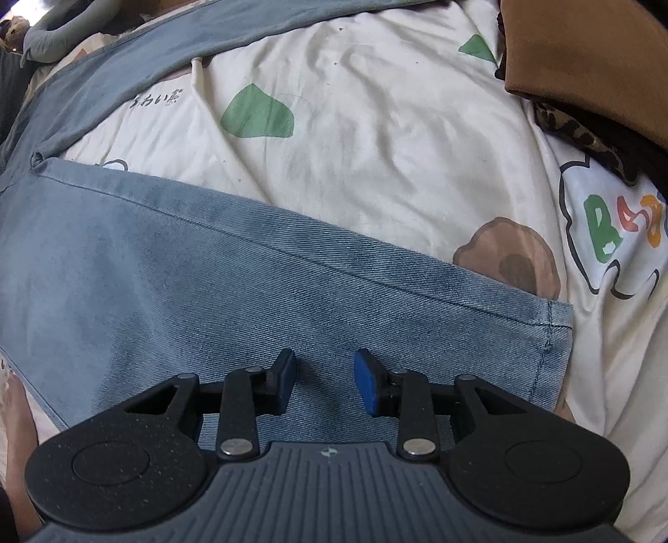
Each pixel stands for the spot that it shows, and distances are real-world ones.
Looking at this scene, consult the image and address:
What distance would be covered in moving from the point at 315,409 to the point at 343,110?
7.83 inches

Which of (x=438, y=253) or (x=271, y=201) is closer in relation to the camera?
(x=438, y=253)

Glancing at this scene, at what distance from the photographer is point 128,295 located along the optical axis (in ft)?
0.641

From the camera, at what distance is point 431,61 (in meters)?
0.192

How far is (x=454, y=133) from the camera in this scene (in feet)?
0.579

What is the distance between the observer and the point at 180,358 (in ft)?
0.578

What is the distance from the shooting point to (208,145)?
0.216 m

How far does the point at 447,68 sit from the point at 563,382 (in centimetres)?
23.2

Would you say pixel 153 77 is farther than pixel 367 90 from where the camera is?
Yes

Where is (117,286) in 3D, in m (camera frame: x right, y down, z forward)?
(-0.164, 0.002, 0.200)

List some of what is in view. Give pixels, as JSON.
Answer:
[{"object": "leopard-print cloth", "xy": [576, 130]}, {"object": "brown garment", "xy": [585, 50]}]

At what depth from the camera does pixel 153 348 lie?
0.182 m

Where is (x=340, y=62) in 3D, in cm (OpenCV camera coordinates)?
(0.9, -18.9, 21.7)

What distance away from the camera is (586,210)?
14.6cm

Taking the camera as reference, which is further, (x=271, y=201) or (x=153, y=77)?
(x=153, y=77)

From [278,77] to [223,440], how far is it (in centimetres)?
27.5

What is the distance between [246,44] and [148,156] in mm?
173

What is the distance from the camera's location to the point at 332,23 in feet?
0.812
